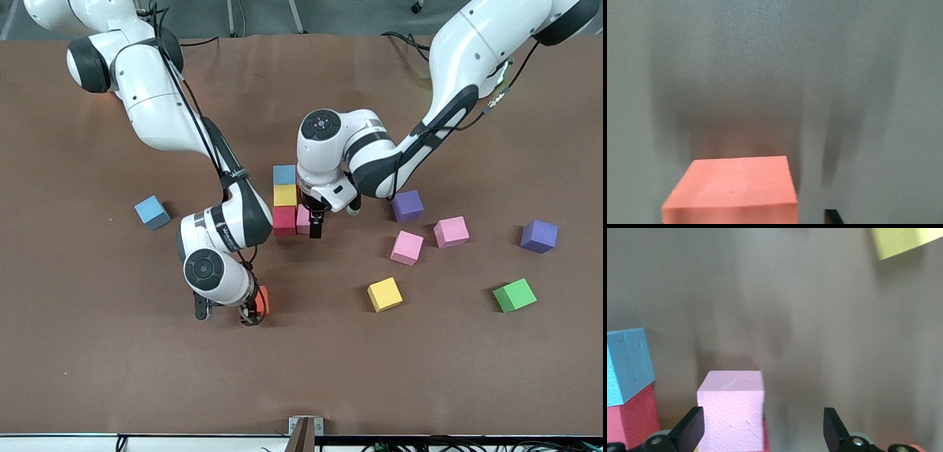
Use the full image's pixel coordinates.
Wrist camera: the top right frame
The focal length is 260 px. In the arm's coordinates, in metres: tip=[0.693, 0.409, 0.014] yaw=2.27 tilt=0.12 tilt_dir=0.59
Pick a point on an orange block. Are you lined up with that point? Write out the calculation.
Orange block: pixel (731, 222)
Spot straight below the gripper: (754, 216)
Error right in the image ≈ -0.007 m
Error up in the image ≈ 0.029 m, after correcting for the viewing angle (in raw pixels, the point is below the landing spot)
Image right, in the arm's axes = (cos(yaw), sin(yaw)) = (cos(2.27), sin(2.27)) = (-0.644, 0.765)
Image up, in the arm's axes = (-sin(yaw), cos(yaw)) = (-0.765, -0.644)
Move = error right × image right + error up × image up = -0.007 × (-0.644, 0.765) + 0.029 × (-0.765, -0.644) = (-0.018, -0.024) m
Goal = tip + move = (0.693, 0.409) + (-0.018, -0.024) = (0.675, 0.385) m
Length of the move = √((-0.018)² + (-0.024)²) = 0.030 m
Lined up (within 0.02 m)? 0.030 ≥ 0.02, so no
